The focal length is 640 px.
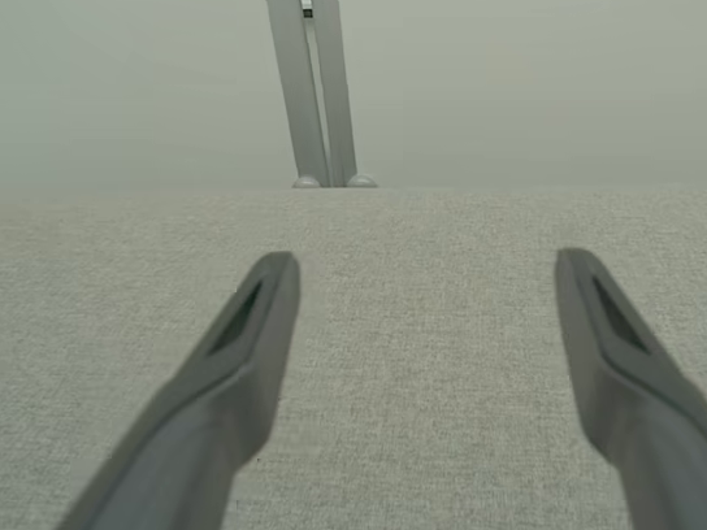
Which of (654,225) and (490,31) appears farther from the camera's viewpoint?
(490,31)

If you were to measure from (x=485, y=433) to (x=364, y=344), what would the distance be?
7.6 centimetres

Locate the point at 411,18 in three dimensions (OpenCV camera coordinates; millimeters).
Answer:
(63, -271, 684)

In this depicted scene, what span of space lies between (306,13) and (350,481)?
1.949 feet

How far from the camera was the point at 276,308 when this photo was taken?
0.325 feet

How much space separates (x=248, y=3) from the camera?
0.709 m

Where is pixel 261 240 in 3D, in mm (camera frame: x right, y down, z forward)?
(-57, -16, 409)

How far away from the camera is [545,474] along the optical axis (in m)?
0.240

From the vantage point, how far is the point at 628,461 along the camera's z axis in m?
0.077

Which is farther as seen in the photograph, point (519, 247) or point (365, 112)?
point (365, 112)

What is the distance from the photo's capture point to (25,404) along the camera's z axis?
0.304m

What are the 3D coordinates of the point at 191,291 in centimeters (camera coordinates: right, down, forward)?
(-8.9, 1.4, 36.6)

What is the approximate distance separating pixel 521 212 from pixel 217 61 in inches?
18.80

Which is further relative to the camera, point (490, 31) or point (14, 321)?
point (490, 31)

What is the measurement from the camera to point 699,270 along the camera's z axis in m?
0.336

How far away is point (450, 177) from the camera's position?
0.778 m

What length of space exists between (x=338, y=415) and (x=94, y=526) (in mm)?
214

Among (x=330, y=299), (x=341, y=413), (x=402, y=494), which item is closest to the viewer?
(x=402, y=494)

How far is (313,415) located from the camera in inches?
10.91

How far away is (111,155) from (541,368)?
71.4 cm

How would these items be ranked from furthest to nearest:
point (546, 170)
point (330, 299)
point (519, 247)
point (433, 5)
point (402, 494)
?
point (546, 170)
point (433, 5)
point (519, 247)
point (330, 299)
point (402, 494)

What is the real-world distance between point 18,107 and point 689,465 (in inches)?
36.27

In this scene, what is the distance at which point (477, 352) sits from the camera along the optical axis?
0.298m
